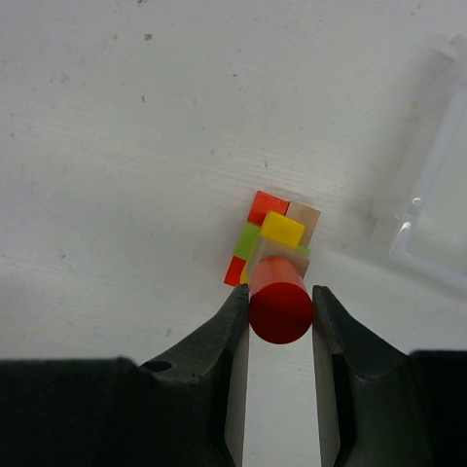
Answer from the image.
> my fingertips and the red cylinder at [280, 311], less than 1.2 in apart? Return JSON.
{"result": true}
